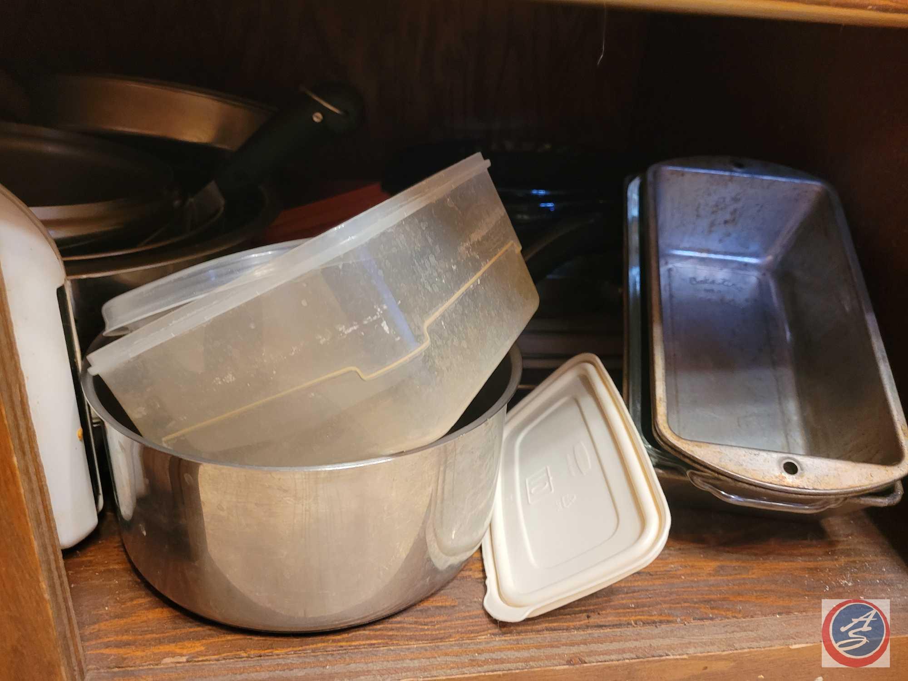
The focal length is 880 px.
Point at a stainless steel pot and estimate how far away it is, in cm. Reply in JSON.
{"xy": [307, 521], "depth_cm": 42.1}
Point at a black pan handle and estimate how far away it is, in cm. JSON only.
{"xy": [292, 133], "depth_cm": 56.4}
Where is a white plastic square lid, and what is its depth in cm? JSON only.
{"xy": [569, 495], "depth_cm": 51.8}
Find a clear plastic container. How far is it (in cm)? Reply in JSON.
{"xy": [338, 336], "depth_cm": 39.8}
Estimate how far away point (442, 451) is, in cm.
43.3
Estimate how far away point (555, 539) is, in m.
0.51
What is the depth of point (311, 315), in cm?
39.3
